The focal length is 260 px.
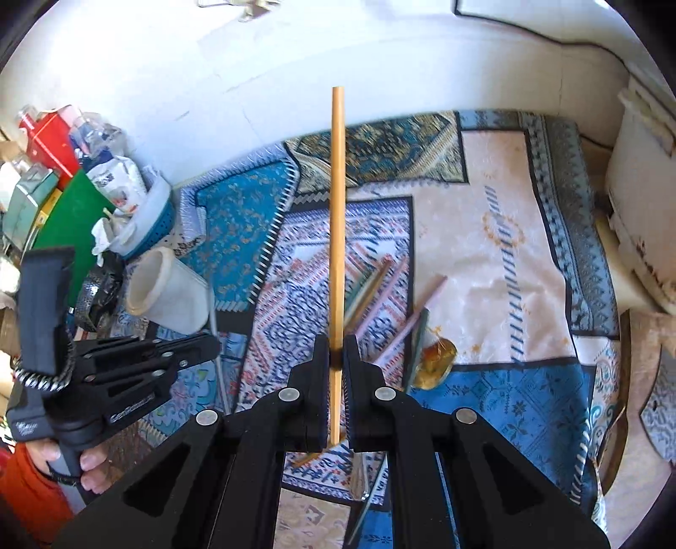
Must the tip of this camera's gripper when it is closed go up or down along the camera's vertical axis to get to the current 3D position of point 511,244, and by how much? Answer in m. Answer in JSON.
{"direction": "up", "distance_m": 0.072}

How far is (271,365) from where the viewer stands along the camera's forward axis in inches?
9.96

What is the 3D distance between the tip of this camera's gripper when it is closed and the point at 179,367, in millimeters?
112

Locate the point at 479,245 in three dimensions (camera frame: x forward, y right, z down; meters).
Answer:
(0.233, 0.152, -0.035)

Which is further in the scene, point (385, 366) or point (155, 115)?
point (155, 115)

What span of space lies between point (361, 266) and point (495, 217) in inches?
6.41

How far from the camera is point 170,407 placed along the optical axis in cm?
26.8

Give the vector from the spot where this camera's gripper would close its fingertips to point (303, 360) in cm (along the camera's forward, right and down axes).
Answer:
(11.5, -2.7, 4.2)

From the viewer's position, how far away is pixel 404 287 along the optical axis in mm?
242

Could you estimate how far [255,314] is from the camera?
0.29 m

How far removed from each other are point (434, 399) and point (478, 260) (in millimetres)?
138

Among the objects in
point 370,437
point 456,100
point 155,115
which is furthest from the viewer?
point 155,115

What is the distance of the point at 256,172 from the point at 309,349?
304mm

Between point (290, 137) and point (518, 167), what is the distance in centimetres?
31.8

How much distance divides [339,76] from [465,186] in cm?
20.4

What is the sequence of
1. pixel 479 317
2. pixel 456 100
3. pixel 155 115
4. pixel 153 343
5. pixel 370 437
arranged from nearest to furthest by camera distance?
pixel 370 437 < pixel 153 343 < pixel 479 317 < pixel 456 100 < pixel 155 115

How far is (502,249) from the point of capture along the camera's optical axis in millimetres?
221

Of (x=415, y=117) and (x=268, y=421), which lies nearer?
(x=268, y=421)

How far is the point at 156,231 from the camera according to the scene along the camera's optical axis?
41.1cm

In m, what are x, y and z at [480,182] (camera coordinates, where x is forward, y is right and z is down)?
(0.268, 0.186, -0.119)

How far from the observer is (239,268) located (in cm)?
33.1

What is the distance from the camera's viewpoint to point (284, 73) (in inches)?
9.70

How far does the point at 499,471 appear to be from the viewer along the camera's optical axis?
0.143 feet

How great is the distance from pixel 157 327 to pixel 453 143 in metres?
0.51

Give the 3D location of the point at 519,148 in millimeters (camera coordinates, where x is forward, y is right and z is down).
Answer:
(233, 238, -165)

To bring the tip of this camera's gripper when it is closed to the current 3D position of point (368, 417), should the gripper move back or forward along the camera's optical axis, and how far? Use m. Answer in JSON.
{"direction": "back", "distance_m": 0.060}
